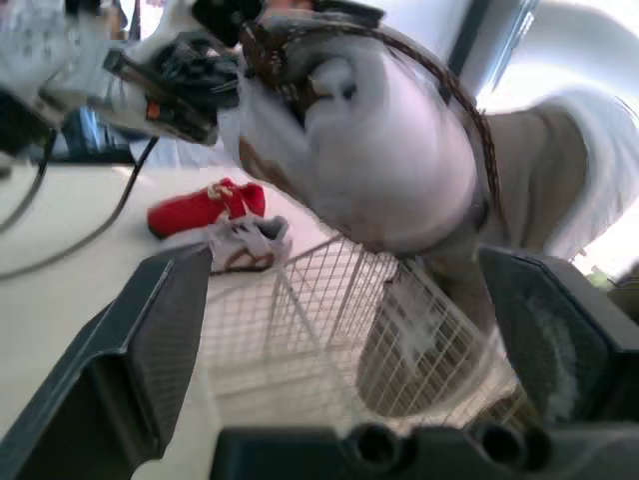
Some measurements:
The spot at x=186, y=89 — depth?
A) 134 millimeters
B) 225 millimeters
B
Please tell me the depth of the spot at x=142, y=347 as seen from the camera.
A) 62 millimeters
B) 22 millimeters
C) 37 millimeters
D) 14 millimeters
A
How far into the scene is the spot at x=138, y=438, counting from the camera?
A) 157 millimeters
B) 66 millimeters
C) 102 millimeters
B
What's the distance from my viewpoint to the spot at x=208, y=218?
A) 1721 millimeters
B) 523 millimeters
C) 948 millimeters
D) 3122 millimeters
B
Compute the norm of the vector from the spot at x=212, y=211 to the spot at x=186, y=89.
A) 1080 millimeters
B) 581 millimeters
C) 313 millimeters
C
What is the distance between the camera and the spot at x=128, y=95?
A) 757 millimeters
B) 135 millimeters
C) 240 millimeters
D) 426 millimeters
C
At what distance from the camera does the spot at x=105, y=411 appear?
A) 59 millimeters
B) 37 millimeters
A
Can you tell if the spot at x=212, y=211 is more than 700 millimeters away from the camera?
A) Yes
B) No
B
